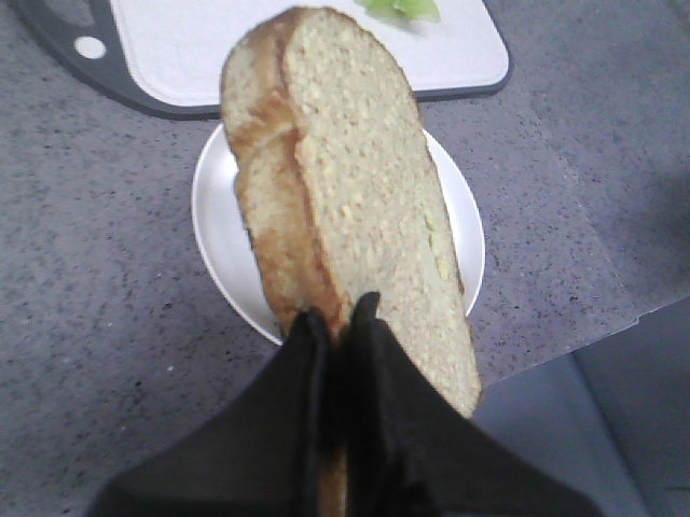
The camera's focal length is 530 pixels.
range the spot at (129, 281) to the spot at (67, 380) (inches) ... 2.1
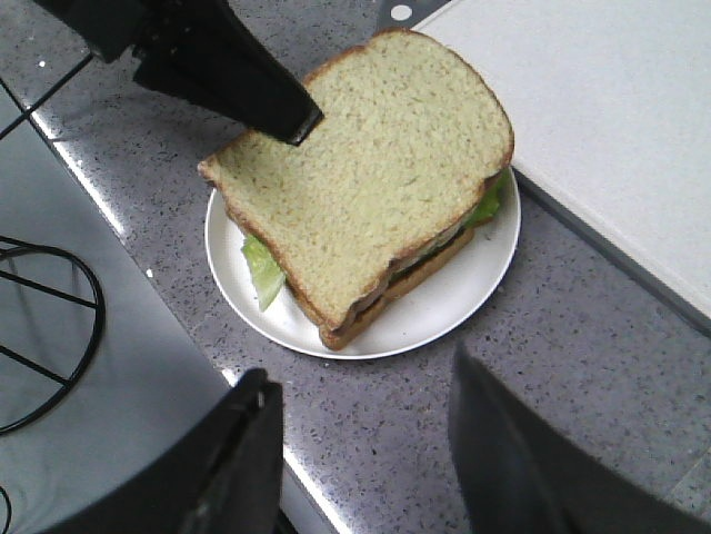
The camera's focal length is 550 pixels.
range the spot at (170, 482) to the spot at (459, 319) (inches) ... 8.7
